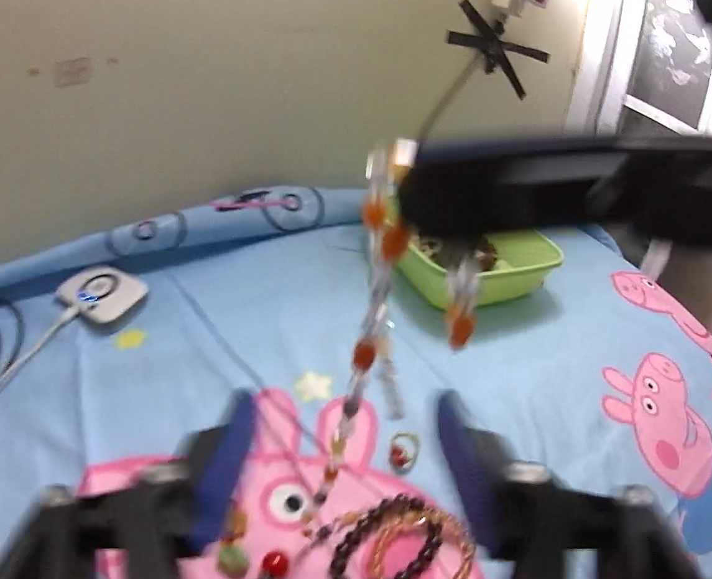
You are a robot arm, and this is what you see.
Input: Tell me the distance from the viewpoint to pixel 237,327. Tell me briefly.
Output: Around 0.301 m.
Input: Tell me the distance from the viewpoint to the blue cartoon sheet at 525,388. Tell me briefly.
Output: Around 0.284 m.
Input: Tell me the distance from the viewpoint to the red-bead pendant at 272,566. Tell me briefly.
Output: Around 0.154 m.
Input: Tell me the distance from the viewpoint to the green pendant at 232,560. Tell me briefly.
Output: Around 0.157 m.
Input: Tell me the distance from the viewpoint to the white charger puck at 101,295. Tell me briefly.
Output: Around 0.291 m.
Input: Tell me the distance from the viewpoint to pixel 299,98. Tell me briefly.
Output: Around 0.368 m.
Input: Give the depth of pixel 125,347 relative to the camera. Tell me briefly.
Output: It's 0.267 m away.
